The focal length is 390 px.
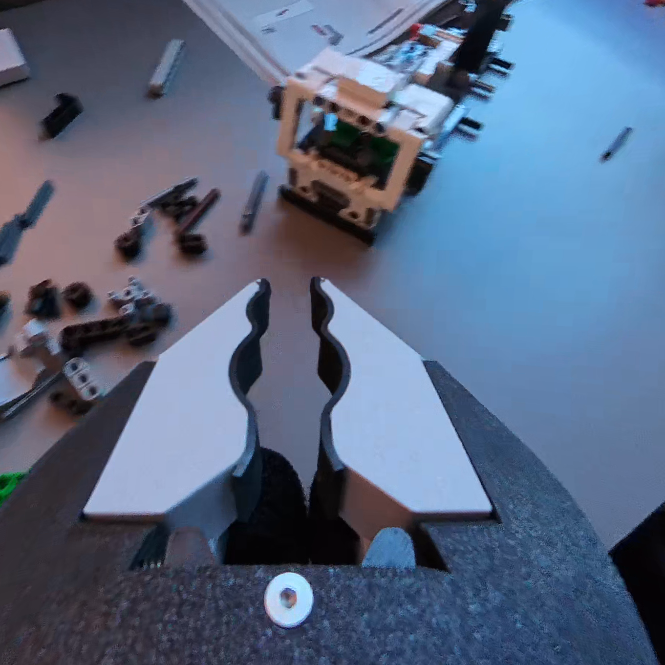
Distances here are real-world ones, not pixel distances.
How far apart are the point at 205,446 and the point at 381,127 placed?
0.156m

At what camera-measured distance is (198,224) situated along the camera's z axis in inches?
8.63

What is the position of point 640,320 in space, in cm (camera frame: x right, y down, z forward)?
(15.5, -0.6, 21.8)

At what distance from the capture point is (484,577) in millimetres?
58

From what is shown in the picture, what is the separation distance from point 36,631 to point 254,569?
27 mm

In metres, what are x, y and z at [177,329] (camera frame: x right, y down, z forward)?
(-0.079, -0.002, 0.191)

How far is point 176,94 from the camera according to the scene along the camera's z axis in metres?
0.262

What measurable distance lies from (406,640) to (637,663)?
29mm

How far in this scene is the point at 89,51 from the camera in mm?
274

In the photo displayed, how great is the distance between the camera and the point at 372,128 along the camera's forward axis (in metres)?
0.176

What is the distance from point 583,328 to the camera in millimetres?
213

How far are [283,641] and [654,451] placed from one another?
20.6cm

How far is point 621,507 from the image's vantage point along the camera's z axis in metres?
0.178

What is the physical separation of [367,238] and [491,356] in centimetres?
8.8

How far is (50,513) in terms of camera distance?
0.194 feet

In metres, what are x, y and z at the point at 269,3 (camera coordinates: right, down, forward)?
(-0.053, -0.265, 0.308)

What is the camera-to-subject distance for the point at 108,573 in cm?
5.3

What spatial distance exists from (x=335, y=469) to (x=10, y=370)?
17.9 centimetres
